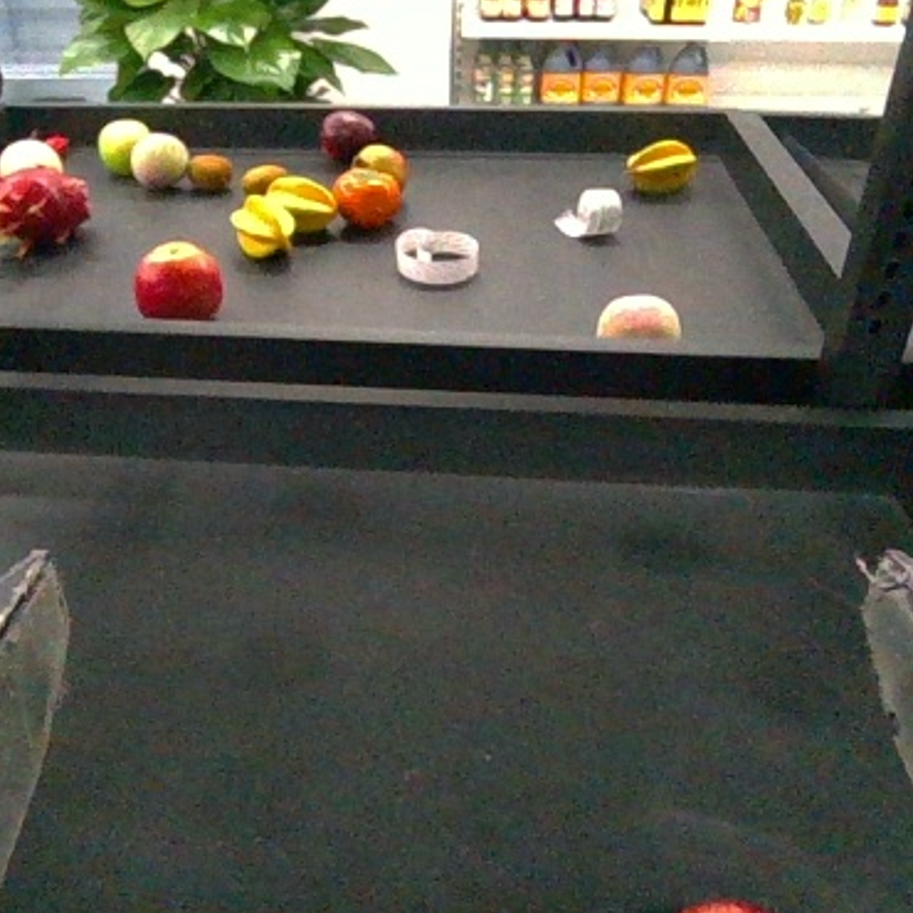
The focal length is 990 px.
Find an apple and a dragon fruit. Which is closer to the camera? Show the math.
Apple: pixel (178, 282), depth ≈ 106.5 cm
Dragon fruit: pixel (30, 208), depth ≈ 123.0 cm
Depths: 106.5 < 123.0
Closer to the camera: apple
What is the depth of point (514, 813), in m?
0.569
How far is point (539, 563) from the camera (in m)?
0.741
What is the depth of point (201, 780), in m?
0.590
